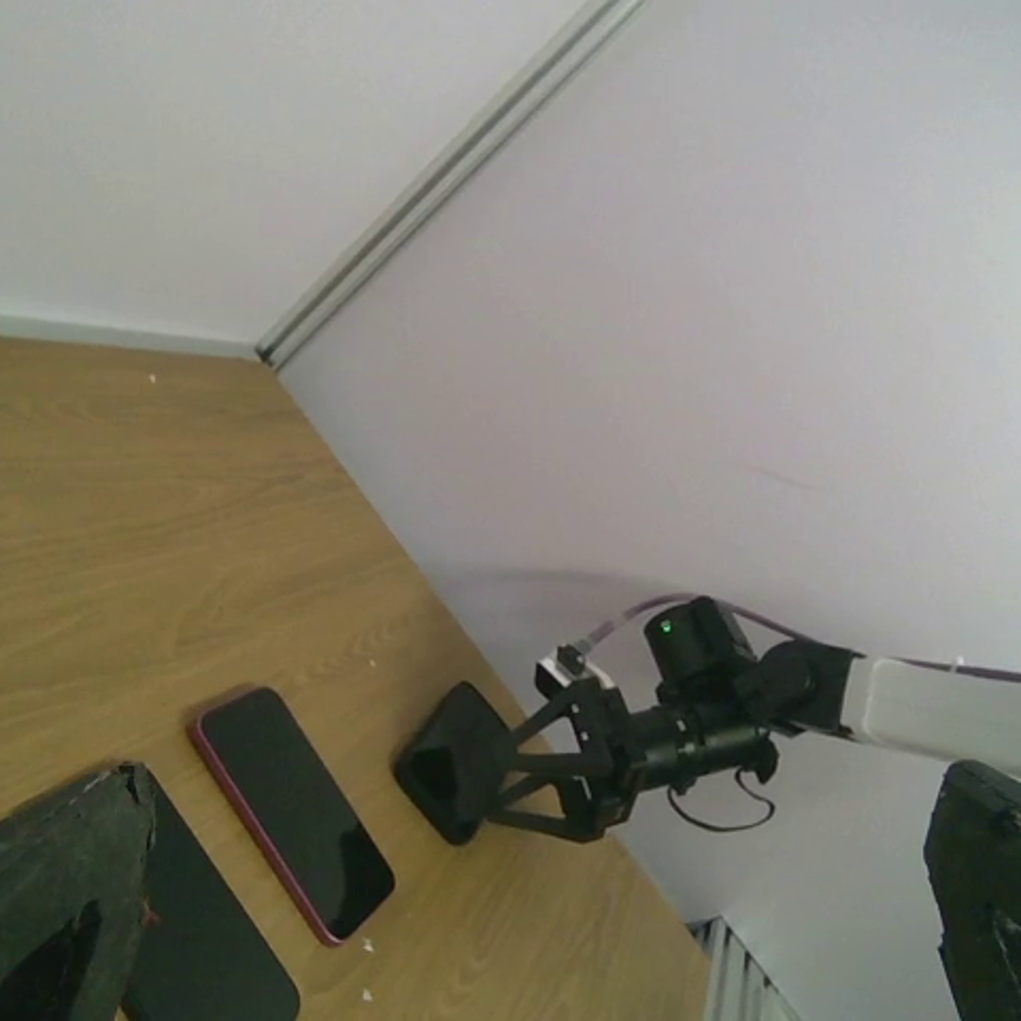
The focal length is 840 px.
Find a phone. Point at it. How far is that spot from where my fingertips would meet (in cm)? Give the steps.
Where the fingertips would meet: at (535, 818), depth ≈ 9.5 cm
Phone: at (330, 866), depth ≈ 46.5 cm
Forward = object depth - fingertip depth = 46.5 - 9.5 = 37.0 cm
Right of the fingertips ≈ -11.2 cm
Down from the fingertips ≈ 16.0 cm
Distance = √(forward² + right² + down²) = √(37.0² + (-11.2)² + 16.0²) = 41.8 cm
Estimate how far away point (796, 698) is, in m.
0.566
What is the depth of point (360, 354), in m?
0.850
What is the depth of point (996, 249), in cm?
67.3
